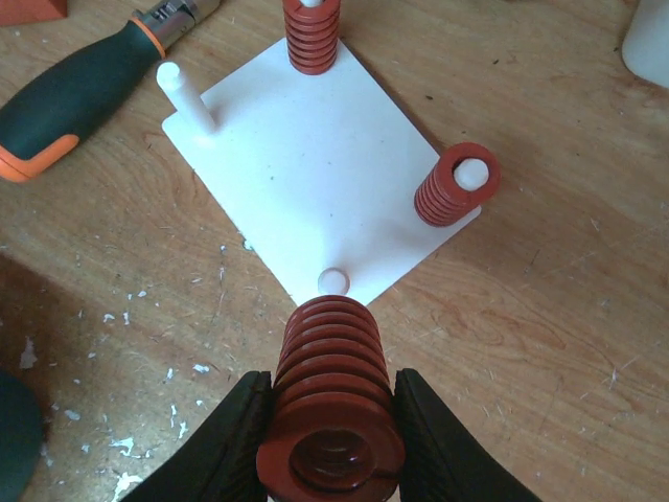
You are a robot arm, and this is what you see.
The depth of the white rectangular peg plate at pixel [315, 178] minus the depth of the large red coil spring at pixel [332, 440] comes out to 15.2 cm.
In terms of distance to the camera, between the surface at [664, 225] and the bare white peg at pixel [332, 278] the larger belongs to the surface at [664, 225].
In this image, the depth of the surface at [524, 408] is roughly 23.6 cm.
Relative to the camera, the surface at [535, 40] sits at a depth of 27.1 cm.
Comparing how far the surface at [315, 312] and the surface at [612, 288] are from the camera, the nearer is the surface at [315, 312].
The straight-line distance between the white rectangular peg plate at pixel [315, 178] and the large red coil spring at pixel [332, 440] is 17.3 cm.
